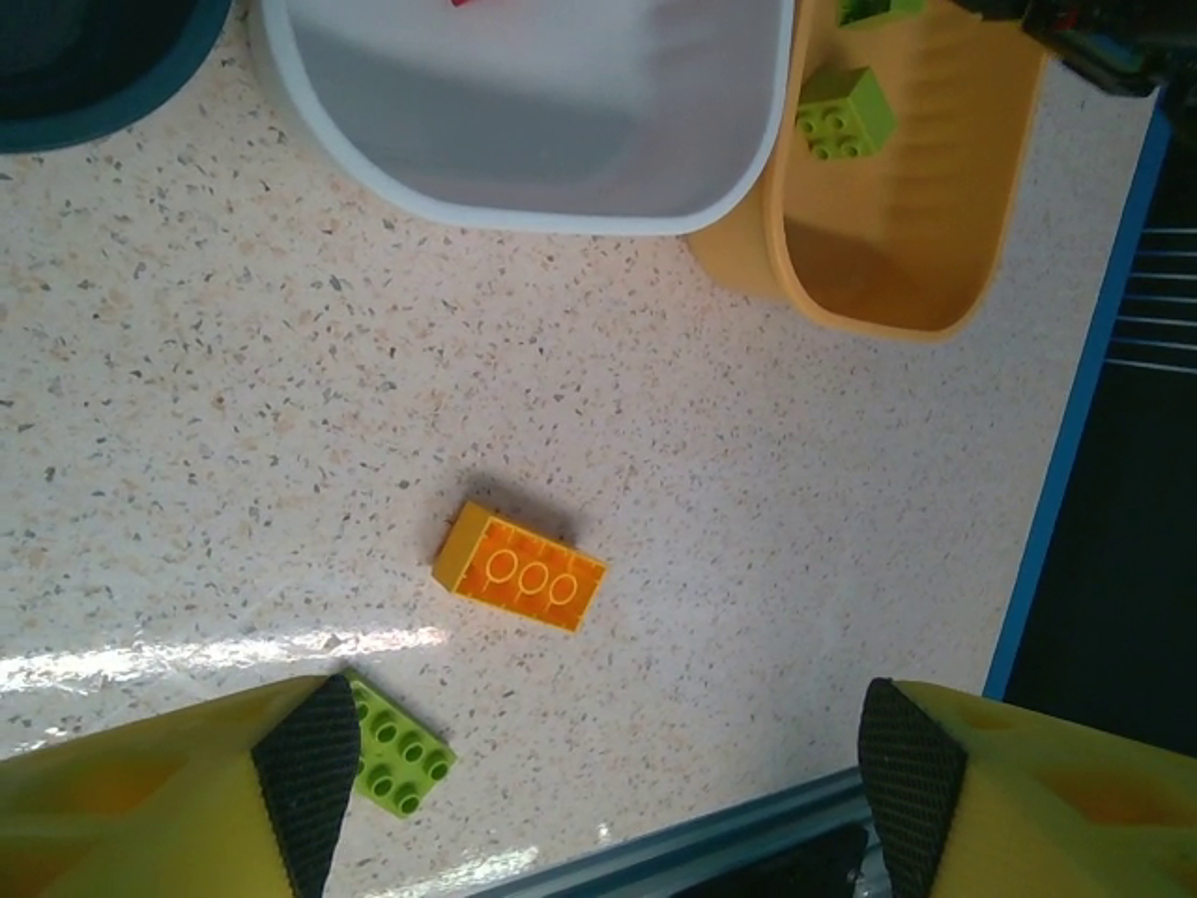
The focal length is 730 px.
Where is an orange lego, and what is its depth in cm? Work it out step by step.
Location: (496, 562)
Edge pixels: (502, 606), (536, 533)
Size in the image = √((536 - 502)² + (606 - 533)²) = 81 px
Real size ≈ 3.1 cm
Distance from the camera = focal length × real size / size in the image = 730 × 3.1 / 81 = 27.9 cm
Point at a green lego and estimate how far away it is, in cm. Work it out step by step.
Location: (846, 116)
Edge pixels: (844, 72), (848, 158)
Size in the image = √((848 - 844)² + (158 - 72)²) = 86 px
Real size ≈ 3.5 cm
Distance from the camera = focal length × real size / size in the image = 730 × 3.5 / 86 = 29.7 cm
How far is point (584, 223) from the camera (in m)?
0.207
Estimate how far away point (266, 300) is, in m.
0.224
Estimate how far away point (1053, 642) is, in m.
0.636
